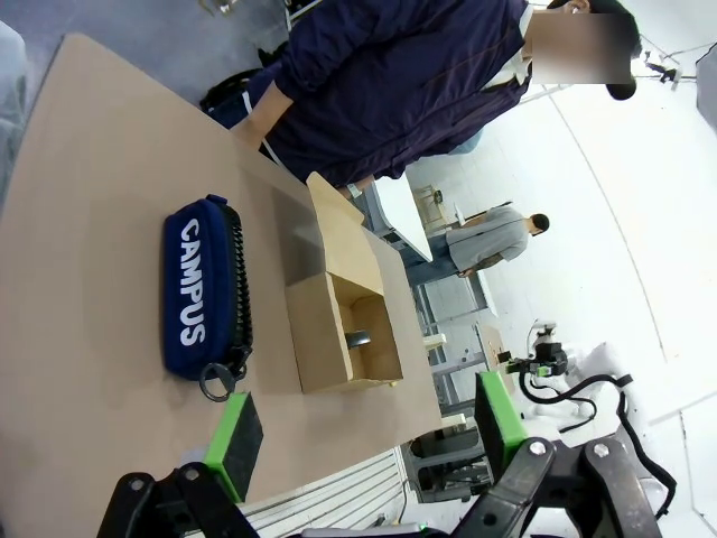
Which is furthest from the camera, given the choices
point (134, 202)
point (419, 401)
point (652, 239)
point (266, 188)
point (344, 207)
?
point (652, 239)

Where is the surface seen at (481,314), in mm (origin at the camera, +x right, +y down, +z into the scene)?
(1226, 396, 3943)

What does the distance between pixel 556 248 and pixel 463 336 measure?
1.471m

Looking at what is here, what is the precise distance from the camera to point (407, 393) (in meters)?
1.018

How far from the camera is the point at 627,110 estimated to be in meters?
4.004

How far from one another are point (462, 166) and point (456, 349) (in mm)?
2417

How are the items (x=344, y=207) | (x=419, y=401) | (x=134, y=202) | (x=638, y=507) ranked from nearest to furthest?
(x=638, y=507), (x=134, y=202), (x=344, y=207), (x=419, y=401)

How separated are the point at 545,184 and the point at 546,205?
0.285 meters

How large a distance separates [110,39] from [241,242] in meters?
1.723

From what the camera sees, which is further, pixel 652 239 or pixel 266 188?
pixel 652 239

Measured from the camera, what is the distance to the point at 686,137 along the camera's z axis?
11.541 feet

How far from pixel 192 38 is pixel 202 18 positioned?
311 mm

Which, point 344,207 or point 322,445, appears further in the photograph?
point 344,207

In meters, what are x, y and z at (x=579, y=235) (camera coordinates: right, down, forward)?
(2.445, -0.432, 4.033)

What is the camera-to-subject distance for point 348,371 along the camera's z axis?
603 millimetres

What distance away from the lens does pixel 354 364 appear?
0.819 metres

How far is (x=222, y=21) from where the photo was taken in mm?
2382

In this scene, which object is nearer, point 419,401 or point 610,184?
point 419,401

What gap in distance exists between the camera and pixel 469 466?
2.616 metres

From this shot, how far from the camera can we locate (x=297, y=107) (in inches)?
30.85

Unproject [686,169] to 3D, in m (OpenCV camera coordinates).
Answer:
(3.774, -1.213, 3.472)

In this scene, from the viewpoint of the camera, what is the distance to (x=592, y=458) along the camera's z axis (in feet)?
0.284

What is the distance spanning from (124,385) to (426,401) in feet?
3.056
